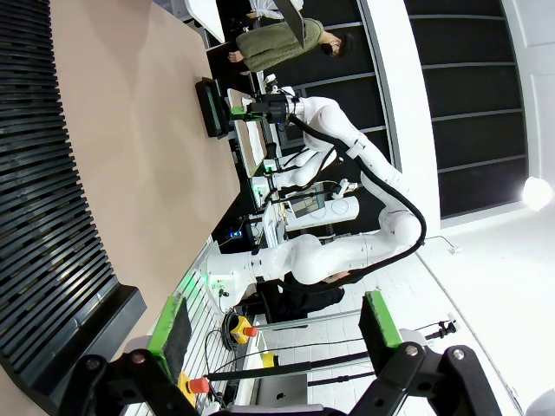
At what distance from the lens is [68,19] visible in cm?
29.7

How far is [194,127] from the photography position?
2.519 ft

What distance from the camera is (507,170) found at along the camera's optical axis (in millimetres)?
4543

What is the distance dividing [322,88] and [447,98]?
2.023m

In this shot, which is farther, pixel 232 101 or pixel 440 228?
pixel 440 228

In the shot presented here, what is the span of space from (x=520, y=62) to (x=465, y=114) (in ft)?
5.155

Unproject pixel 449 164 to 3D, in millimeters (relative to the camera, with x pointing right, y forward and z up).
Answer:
(2860, 4629, 804)

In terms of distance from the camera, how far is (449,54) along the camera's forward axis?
397.6cm

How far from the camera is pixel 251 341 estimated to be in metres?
1.201

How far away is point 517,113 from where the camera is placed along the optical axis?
4.168m

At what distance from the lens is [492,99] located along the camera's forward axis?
414.9 cm

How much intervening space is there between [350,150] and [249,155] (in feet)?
4.394

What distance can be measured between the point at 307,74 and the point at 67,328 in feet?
15.787

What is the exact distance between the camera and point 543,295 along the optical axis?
2639 mm

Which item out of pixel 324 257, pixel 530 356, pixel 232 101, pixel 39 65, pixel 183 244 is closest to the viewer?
pixel 39 65

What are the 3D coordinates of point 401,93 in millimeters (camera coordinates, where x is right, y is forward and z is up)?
(1829, 4159, 1762)

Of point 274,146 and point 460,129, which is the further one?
point 460,129

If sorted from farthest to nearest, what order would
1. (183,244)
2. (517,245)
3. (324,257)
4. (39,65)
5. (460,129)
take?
1. (460,129)
2. (517,245)
3. (324,257)
4. (183,244)
5. (39,65)

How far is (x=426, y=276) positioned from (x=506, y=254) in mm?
1303

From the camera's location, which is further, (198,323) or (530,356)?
(530,356)

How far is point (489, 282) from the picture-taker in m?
3.258

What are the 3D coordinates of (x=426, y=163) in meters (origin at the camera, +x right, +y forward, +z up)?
(2.325, 4.483, 0.769)

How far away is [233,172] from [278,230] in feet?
5.224
